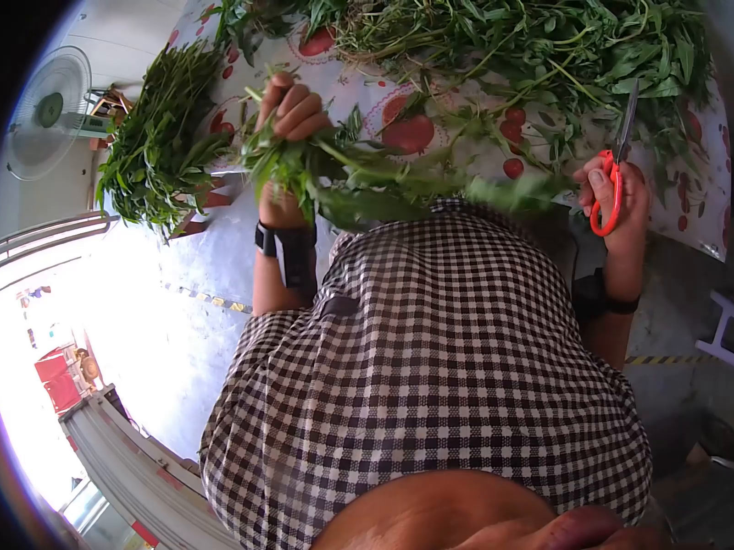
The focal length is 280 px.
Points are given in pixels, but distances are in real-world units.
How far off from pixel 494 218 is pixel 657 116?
339 mm

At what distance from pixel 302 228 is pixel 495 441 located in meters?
0.264

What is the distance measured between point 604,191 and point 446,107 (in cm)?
20.4

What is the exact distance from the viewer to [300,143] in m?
0.242

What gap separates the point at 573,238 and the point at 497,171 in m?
0.322

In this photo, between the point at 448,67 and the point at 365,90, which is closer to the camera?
the point at 448,67

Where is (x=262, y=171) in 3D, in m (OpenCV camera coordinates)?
(-0.099, -0.093, 0.235)

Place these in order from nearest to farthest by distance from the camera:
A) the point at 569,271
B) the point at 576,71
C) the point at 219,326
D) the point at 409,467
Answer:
1. the point at 409,467
2. the point at 576,71
3. the point at 569,271
4. the point at 219,326

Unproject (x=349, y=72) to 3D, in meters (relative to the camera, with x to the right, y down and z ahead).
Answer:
(-0.035, -0.262, 0.299)

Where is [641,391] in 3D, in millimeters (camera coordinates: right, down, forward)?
(1877, 844, 1133)

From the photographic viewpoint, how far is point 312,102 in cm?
23.4

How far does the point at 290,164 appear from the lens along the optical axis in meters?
0.245

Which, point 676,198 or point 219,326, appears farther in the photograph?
point 219,326

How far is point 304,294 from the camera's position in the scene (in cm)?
33.9

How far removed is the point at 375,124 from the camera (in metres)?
0.312

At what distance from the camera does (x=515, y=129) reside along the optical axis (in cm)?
27.0

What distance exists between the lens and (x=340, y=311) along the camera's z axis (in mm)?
250

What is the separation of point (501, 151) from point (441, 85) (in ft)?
0.366

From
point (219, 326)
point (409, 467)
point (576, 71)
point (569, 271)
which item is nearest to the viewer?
point (409, 467)

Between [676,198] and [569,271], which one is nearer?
[676,198]

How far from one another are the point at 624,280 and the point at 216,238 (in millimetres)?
1693

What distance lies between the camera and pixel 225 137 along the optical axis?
14.61 inches

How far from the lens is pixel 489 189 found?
0.240 meters
